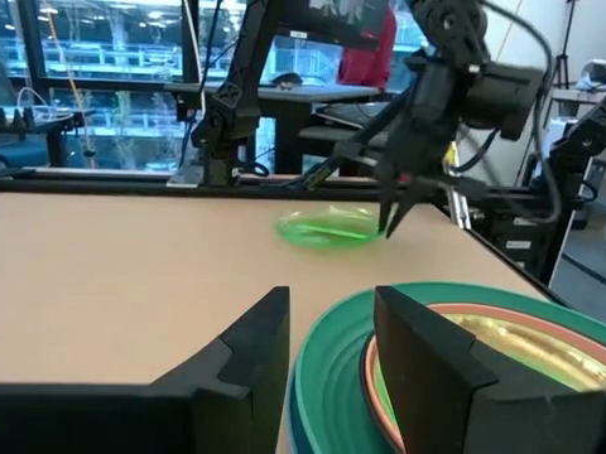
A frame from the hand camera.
Operator: In the actual world, the spot at pixel column 480, row 259 is how far from the plate seen at column 326, row 230 in millimetres? Say it as you would aloud.
Robot: two hundred two millimetres
Operator: What distance separates the plate seen at column 326, row 230 from the camera in millimetres? Say it as you would aloud.
Robot: five hundred seventy-three millimetres
Operator: Along the viewing direction, how far away is the spot at pixel column 480, row 259 in millimetres? Say it as you would aloud.
Robot: five hundred nineteen millimetres
Operator: Judge whether the spot at pixel column 354, row 193 lies more than 980 millimetres away from the camera.
Robot: no
Operator: Please tell me the depth of the spot at pixel column 102, row 111 as seen from the camera. (in millimetres) Say it as you would aloud.
Robot: two thousand nine hundred fifty-five millimetres
Operator: How far off is the spot at pixel column 604, row 371 from whoever took this picture in millimetres? Say it as you would aloud.
Robot: two hundred seventy-six millimetres
